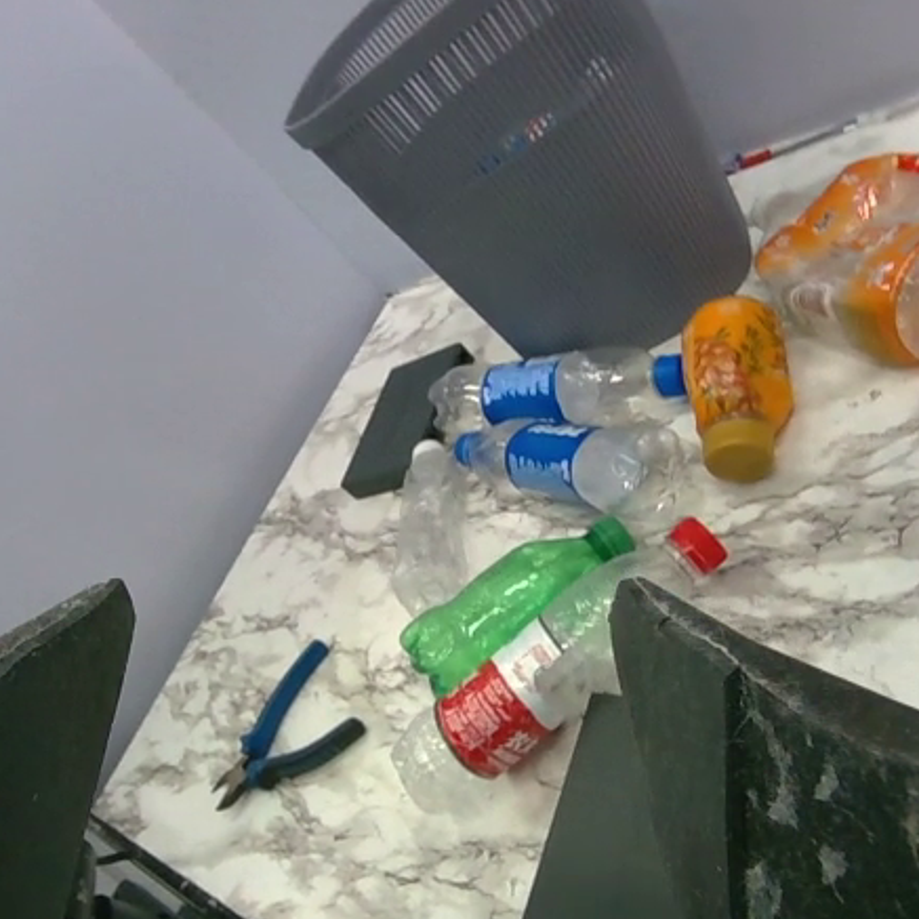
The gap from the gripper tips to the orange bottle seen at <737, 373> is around 411 mm.
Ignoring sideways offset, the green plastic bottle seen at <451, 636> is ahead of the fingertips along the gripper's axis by 181 mm.
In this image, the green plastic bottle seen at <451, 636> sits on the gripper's right.
